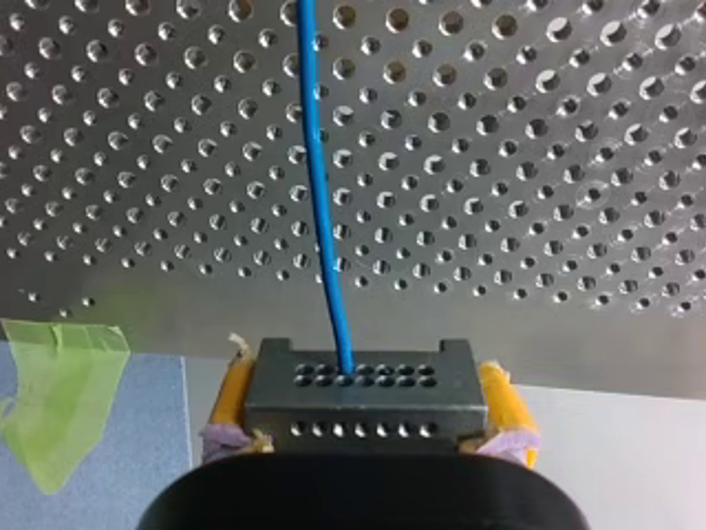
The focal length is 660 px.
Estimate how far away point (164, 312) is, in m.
0.36
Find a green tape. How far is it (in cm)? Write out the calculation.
Pixel: (47, 422)
Endpoints: (40, 490), (68, 324)
Span in pixels = √((68 - 40)² + (490 - 324)²) = 168 px
Real span ≈ 9.1 cm
Distance = focal length × real span / span in pixels = 660 × 9.1 / 168 = 35.8 cm
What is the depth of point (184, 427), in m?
0.50
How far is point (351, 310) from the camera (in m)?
0.35
